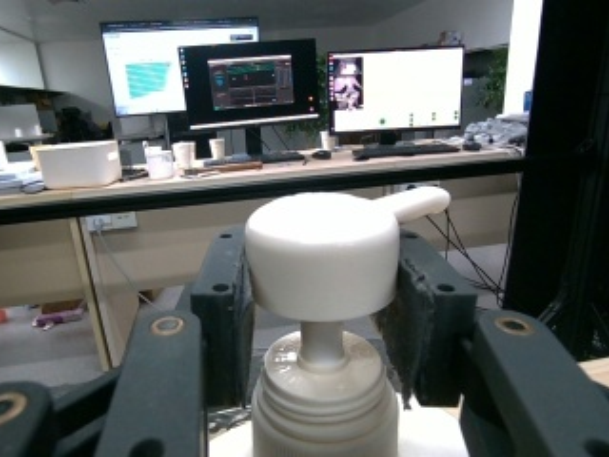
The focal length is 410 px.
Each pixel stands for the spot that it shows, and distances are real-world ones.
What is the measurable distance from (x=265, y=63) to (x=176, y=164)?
1.997ft

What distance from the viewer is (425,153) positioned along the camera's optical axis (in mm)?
1790

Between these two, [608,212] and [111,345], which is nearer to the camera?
[608,212]

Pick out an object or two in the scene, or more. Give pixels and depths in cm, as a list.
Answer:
- pump bottle (326, 315): 8.6 cm
- long desk (242, 181): 109.6 cm

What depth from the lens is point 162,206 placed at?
1028 mm

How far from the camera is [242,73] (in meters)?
1.844

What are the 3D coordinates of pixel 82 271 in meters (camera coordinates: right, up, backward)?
(-0.846, -0.164, -1.522)

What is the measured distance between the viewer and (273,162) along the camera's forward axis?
5.968 ft

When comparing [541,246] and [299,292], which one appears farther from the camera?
[541,246]

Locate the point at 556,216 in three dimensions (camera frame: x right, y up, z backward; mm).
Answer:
(817, 40, -1382)

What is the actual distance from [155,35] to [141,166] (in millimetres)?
3181

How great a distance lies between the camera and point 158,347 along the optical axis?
0.065 meters

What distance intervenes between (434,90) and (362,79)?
1.112 ft

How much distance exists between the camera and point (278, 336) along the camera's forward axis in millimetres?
1837

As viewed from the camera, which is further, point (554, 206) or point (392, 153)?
point (392, 153)

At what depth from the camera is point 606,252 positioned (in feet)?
4.374

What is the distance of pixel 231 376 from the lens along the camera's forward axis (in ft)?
0.263

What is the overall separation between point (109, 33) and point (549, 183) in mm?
4466
